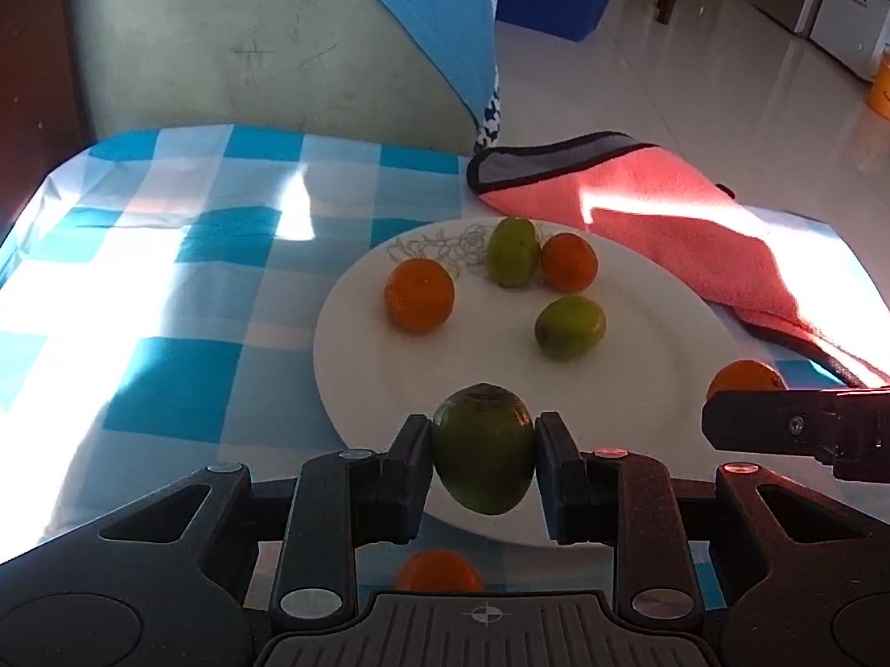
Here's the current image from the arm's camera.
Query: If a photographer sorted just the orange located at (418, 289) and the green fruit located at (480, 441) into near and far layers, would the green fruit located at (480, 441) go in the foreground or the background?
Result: the foreground
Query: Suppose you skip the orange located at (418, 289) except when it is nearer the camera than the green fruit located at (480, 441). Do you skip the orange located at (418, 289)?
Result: yes
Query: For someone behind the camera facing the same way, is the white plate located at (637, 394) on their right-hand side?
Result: yes
